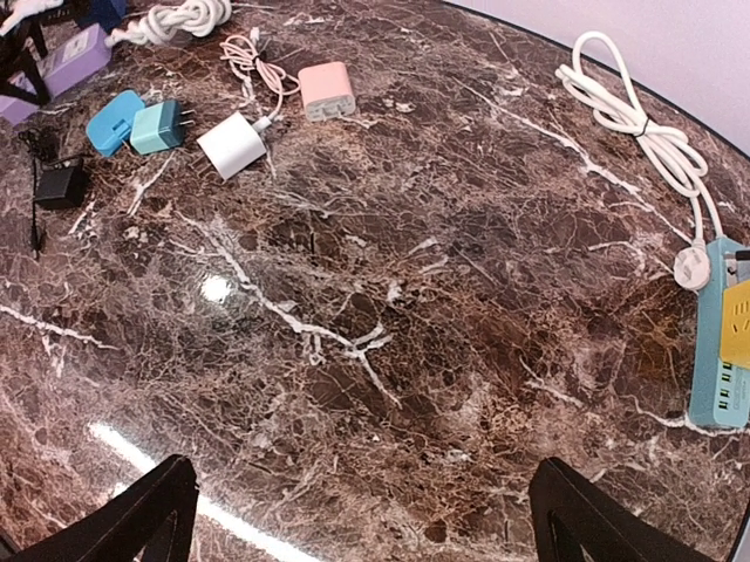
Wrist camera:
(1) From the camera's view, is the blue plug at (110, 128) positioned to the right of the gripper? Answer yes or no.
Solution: No.
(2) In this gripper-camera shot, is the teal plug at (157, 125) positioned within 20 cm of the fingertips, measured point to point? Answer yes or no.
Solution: No.
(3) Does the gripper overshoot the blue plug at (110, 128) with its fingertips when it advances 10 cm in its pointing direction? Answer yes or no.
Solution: No.
